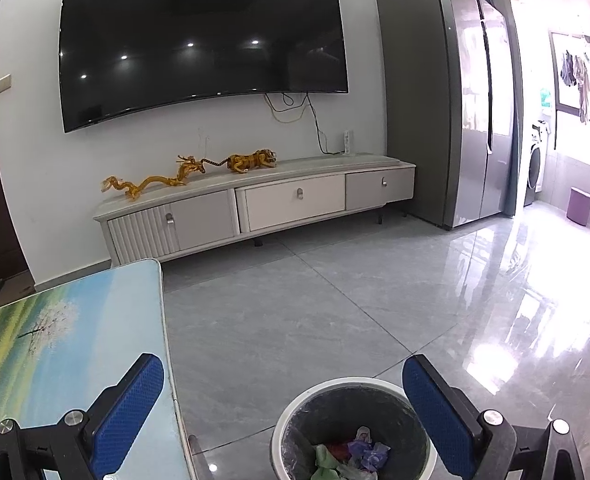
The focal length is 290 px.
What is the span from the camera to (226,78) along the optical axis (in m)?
1.271

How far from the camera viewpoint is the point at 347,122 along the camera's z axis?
1754 millimetres

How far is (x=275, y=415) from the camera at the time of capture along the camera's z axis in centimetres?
63.3

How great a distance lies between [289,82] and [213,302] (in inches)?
47.83

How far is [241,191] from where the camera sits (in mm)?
1286

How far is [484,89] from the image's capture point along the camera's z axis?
1374mm

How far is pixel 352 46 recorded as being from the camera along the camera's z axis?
1.564m

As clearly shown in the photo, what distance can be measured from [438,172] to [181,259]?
1.608m

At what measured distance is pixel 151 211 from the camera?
110.6 centimetres

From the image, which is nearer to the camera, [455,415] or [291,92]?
[455,415]

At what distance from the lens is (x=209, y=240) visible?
1.294 meters

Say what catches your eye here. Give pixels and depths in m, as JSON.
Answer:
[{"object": "low white TV cabinet", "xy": [255, 212], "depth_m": 1.362}, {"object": "large TV", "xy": [204, 40], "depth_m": 1.130}, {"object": "white-rimmed trash bin", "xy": [288, 477], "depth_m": 0.281}, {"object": "grey fridge", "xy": [441, 100], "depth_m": 1.418}]

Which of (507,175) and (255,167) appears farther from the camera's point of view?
(507,175)

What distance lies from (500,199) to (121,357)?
2.523m

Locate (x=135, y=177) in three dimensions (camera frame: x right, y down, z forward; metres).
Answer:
(-0.804, -0.343, 1.275)

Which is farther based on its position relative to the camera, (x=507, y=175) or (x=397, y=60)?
(x=507, y=175)

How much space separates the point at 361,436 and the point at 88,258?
60.73 inches

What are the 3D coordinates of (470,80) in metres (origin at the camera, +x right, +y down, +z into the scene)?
(1.055, -0.997, 1.292)
